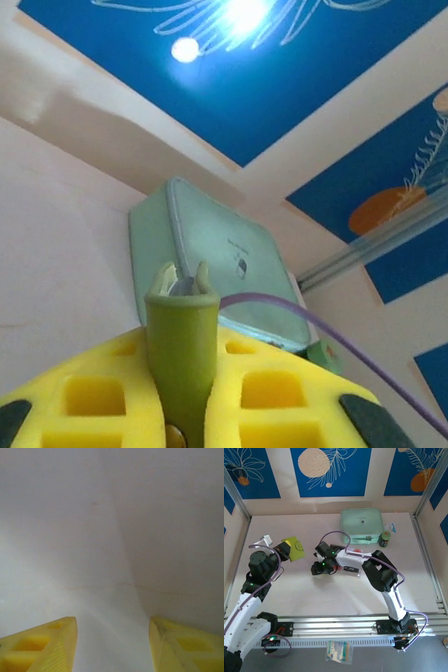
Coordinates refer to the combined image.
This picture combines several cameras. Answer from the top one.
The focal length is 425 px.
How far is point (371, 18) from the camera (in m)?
0.558
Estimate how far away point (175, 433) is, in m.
0.066
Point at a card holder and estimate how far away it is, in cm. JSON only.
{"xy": [180, 350], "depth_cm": 6.9}
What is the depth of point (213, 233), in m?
0.582
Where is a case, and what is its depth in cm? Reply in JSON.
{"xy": [210, 253], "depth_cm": 54.6}
